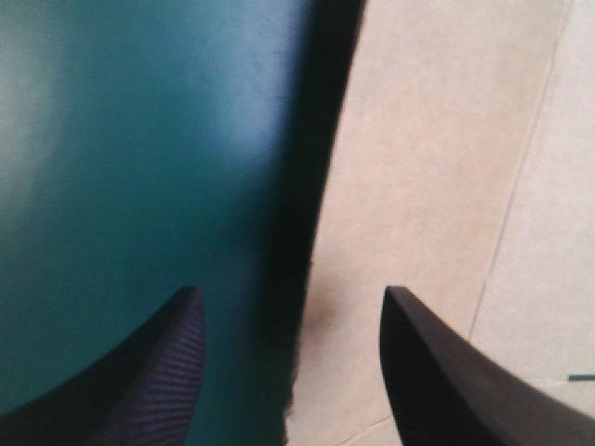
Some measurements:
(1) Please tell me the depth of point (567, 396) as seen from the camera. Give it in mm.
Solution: 228 millimeters.
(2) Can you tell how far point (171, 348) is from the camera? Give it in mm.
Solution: Around 89 millimeters.
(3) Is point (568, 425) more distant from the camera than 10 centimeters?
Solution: no
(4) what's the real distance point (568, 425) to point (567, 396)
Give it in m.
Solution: approx 0.202 meters
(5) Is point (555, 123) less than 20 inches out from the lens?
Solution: yes
